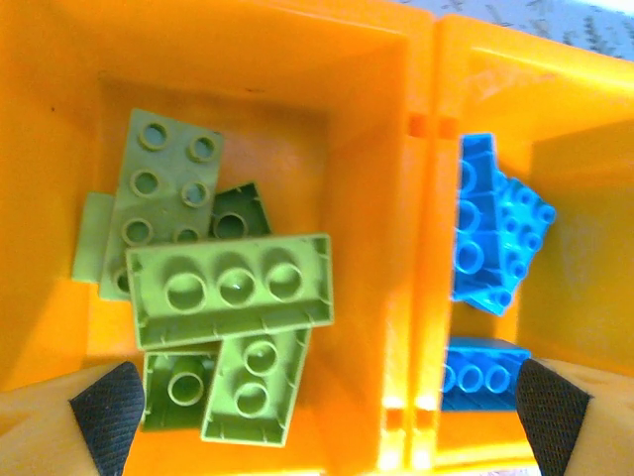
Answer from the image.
Prompt: Which side should I shove the orange bin located at 556,103 from, left or right, so it slides out of the frame across the closer side edge?
(A) left (B) right
Response: A

Prompt: The orange bin located at 556,103 sits toward which compass direction, east or west, if this photo was taken with the camera level and looking south?
(A) east (B) west
Response: B

